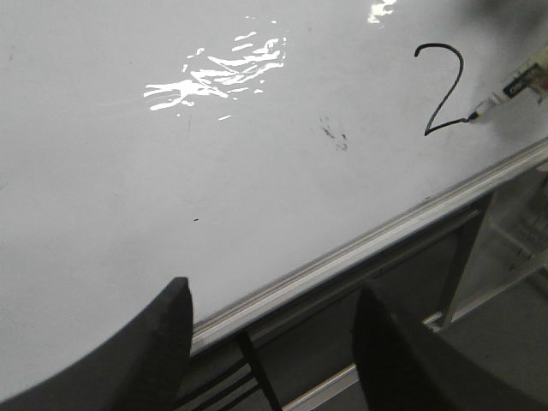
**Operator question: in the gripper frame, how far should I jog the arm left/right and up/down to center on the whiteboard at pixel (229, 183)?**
In the tool frame, pointing the fingers straight at the whiteboard at pixel (229, 183) calls for a shift of 2.8 centimetres to the left and 2.4 centimetres down.

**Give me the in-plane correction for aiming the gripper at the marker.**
Move 18.3 centimetres to the right and 4.1 centimetres up.

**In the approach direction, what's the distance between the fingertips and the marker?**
20.6 centimetres.

